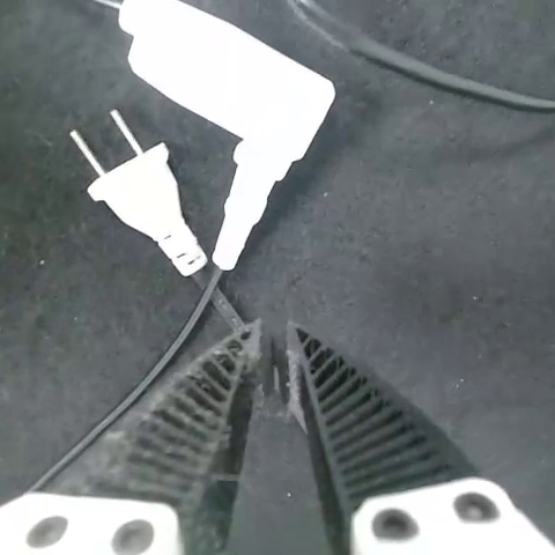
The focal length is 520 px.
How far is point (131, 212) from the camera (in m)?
0.160
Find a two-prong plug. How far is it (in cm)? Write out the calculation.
Location: (141, 191)
Edge pixels: (110, 208), (177, 183)
Apparent span = √((177 - 110)² + (208 - 183)²) = 72 px
Real span ≈ 2.2 cm
Distance from the camera = focal length · real span / apparent span = 520 · 2.2 / 72 = 15.9 cm
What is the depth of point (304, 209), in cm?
16.6
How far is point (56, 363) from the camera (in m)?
0.178
